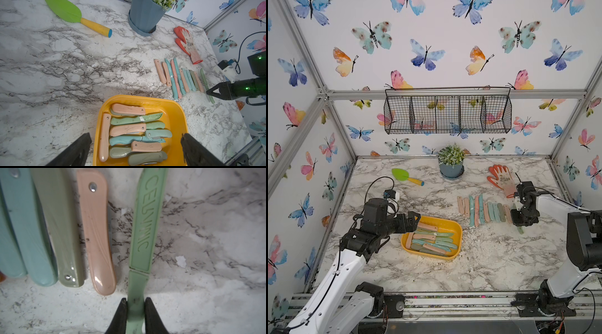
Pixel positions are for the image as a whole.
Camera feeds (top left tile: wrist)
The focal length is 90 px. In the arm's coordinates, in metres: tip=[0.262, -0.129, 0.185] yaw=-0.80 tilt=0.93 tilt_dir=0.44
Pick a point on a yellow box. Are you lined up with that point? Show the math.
Yellow box: pixel (175, 113)
Going straight down, the gripper lands at: (109, 130)
Gap right in the picture ≈ 0.190 m
Gap up in the picture ≈ 0.041 m
Picture right, in the arm's axes = (cos(yaw), sin(yaw)) = (cos(-0.80), sin(-0.80)) = (0.697, -0.717)
Picture up, in the arm's axes = (-sin(yaw), cos(yaw)) = (0.717, 0.697)
Move = gap right × picture right + gap up × picture up = 0.190 × (0.697, -0.717) + 0.041 × (0.717, 0.697) = (0.162, -0.108) m
New position = tip + move = (0.262, -0.129) + (0.162, -0.108) = (0.424, -0.237) m
Length of the move = √(0.162² + (-0.108)²) = 0.195 m
Lined up (within 0.02 m)? 0.195 ≥ 0.02, so no
